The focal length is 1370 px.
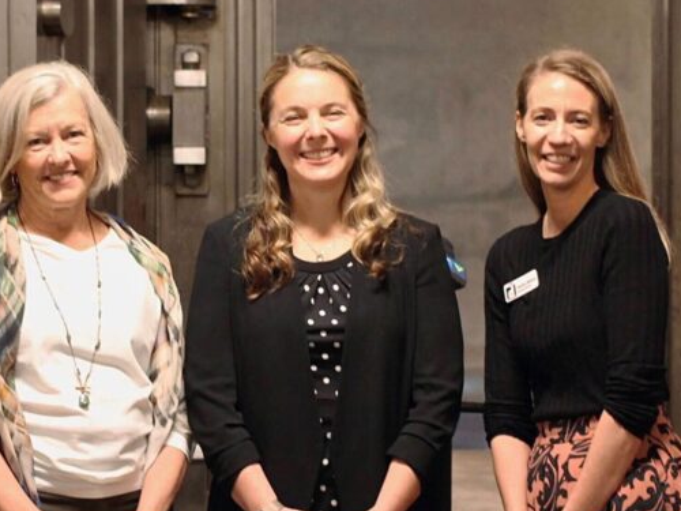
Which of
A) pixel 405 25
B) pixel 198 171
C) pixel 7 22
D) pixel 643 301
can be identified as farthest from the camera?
pixel 405 25

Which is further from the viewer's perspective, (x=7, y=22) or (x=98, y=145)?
(x=7, y=22)

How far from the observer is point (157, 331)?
204cm

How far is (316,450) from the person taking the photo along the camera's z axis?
196 cm

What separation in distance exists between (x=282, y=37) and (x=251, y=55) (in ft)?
14.5

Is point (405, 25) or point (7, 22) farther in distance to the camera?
point (405, 25)

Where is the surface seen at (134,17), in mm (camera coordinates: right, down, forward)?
(-450, -520, 2966)

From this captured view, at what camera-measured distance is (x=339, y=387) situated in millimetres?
1976

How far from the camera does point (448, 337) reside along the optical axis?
203 centimetres

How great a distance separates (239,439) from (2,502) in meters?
0.34

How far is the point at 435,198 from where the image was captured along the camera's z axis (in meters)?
7.67

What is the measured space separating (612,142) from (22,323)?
0.90 m

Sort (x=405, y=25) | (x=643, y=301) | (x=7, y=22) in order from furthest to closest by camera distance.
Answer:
(x=405, y=25) > (x=7, y=22) > (x=643, y=301)

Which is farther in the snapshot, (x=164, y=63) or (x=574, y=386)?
(x=164, y=63)

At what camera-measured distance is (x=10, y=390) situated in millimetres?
1896

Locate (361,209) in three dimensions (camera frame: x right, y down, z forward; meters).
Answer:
(0.03, -0.07, 2.05)

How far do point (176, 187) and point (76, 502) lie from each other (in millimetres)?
1292

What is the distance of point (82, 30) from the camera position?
279 centimetres

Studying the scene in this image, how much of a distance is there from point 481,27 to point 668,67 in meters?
4.49

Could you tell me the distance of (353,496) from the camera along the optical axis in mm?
1959

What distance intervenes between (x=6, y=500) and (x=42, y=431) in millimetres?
112

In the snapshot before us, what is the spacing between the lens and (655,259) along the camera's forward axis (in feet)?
6.46

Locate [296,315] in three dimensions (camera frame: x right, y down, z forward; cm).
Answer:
(-6, 9, 198)
